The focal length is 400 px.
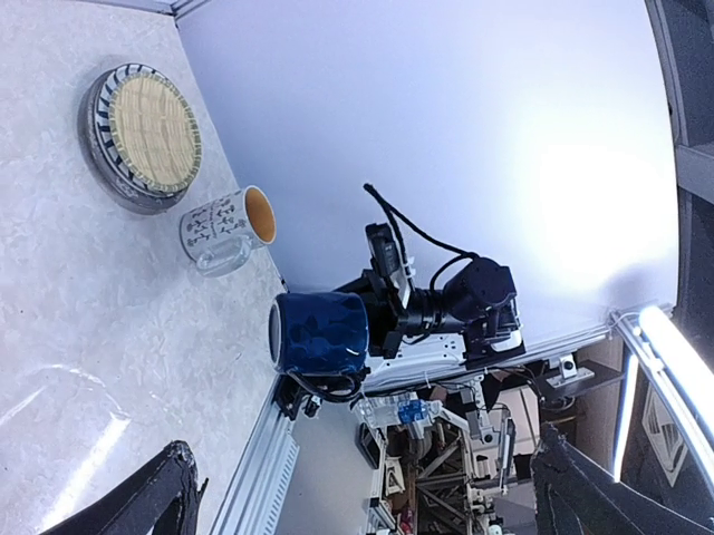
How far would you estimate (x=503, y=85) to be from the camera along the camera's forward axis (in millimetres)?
667

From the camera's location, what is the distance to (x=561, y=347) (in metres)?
0.890

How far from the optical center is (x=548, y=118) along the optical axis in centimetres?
68.1

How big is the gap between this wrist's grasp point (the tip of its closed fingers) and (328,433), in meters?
0.799

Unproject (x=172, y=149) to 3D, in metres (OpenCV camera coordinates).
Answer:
(-0.263, -0.168, 0.500)

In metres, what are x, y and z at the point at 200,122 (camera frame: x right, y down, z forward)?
(-0.289, -0.268, 0.650)

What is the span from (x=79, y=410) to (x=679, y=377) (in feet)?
3.016

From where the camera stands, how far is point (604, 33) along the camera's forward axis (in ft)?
1.912

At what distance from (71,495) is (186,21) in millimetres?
850

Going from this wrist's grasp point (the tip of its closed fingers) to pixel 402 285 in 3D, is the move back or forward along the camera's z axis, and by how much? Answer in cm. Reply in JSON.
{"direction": "forward", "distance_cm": 33.9}

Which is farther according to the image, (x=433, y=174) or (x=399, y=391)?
(x=399, y=391)

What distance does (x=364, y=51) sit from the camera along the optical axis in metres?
0.673

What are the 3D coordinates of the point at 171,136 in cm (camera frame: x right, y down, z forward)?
(-26.8, -18.9, 50.1)

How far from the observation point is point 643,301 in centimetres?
82.1

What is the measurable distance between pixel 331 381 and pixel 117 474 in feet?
0.826

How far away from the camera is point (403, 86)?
694mm

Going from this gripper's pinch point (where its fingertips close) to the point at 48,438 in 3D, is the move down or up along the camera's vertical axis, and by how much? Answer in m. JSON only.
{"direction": "down", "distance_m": 0.102}

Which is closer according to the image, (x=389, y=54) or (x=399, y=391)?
(x=389, y=54)

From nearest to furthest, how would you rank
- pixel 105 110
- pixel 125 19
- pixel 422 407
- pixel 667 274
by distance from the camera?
pixel 105 110
pixel 125 19
pixel 667 274
pixel 422 407

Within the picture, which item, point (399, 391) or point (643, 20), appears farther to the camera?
point (399, 391)

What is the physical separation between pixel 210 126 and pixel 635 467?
470.8 centimetres

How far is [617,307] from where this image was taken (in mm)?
837

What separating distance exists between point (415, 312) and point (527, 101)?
1.677 ft

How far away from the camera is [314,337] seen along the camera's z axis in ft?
1.228

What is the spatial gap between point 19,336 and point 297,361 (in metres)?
0.270

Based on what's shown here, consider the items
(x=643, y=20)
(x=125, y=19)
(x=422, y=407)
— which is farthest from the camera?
(x=422, y=407)

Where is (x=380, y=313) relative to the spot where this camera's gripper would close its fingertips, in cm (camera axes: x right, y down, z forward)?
(2.5, 0.1, 35.2)
